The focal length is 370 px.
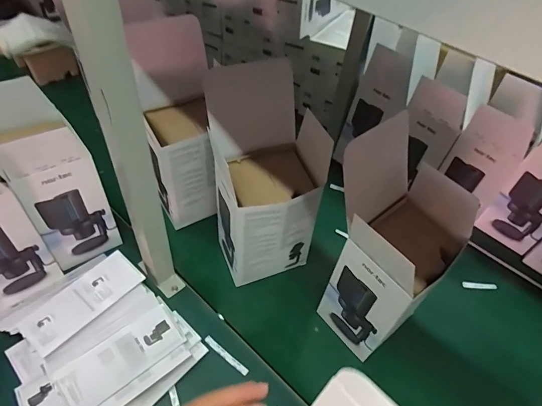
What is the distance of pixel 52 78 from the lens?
3.555ft

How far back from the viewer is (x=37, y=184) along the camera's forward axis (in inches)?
21.12

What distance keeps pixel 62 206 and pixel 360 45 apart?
63.8 cm

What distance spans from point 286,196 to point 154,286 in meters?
0.288

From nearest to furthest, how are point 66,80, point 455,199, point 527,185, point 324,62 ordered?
point 455,199 → point 527,185 → point 324,62 → point 66,80

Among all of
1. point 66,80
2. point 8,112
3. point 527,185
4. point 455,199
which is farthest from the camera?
point 66,80

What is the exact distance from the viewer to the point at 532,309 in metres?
0.917

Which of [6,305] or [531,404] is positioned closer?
[6,305]

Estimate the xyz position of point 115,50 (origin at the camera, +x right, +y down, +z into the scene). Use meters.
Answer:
(-0.189, -0.185, 0.446)

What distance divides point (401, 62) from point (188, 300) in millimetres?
599

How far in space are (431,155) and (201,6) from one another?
2.439 feet

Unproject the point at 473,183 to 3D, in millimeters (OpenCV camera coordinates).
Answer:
(394, -38, 716)

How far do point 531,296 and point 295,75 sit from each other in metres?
0.819

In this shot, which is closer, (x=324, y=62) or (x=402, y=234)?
(x=402, y=234)

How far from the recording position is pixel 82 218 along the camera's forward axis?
0.629 meters

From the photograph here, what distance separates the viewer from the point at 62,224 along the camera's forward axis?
613 millimetres

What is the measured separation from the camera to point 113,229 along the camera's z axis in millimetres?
699

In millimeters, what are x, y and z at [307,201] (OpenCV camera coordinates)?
(57, -2, 573)

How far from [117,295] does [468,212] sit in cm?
55.9

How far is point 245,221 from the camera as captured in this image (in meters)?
0.556

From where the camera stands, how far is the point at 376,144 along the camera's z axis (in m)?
0.482

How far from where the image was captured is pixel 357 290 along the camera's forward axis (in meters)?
0.545

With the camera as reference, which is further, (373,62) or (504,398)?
(504,398)
